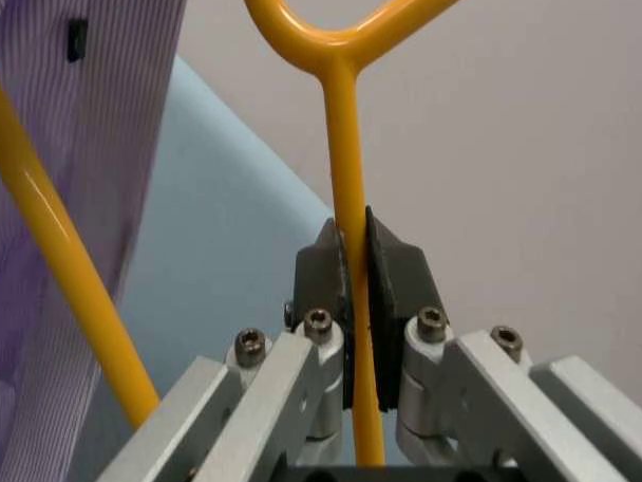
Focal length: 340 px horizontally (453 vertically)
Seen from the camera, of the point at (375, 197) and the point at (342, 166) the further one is the point at (375, 197).
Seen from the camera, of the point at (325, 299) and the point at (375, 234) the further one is the point at (375, 234).
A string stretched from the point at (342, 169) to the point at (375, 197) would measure 51.9 centimetres.
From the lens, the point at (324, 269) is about 10.3 centimetres away.
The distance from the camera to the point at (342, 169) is 11.7 centimetres.
